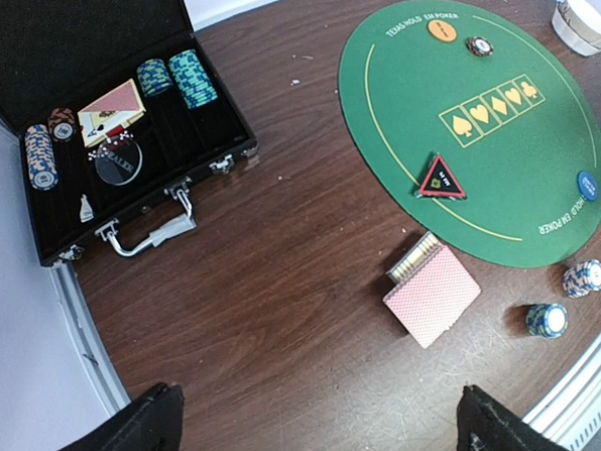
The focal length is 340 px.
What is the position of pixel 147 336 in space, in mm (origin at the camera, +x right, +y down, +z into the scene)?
(-169, 121, 335)

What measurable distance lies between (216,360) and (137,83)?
0.361 m

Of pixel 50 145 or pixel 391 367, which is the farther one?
pixel 50 145

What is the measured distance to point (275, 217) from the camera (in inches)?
14.71

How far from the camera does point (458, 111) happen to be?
41.8 centimetres

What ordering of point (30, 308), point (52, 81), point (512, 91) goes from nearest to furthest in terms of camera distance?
1. point (30, 308)
2. point (52, 81)
3. point (512, 91)

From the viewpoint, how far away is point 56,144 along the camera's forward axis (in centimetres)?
37.6

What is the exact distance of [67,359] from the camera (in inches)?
13.14

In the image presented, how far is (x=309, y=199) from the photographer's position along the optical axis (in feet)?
1.246

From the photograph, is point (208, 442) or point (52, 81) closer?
point (208, 442)

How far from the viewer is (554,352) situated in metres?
0.333

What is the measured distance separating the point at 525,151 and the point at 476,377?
31.8 centimetres

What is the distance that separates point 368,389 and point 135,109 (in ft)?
1.406

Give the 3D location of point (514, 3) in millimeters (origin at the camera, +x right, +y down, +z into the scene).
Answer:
(447, -475, 514)

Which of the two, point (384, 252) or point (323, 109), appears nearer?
point (384, 252)

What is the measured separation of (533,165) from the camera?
40.1 centimetres

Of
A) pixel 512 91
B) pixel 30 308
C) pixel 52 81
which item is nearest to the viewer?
pixel 30 308

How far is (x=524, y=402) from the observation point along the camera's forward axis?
12.47 inches

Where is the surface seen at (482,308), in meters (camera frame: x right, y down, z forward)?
(0.213, 0.096, 0.350)

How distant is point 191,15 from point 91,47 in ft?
0.567

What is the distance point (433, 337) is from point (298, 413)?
159 mm

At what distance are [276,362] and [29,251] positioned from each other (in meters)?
0.351

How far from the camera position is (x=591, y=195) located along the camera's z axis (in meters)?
0.389
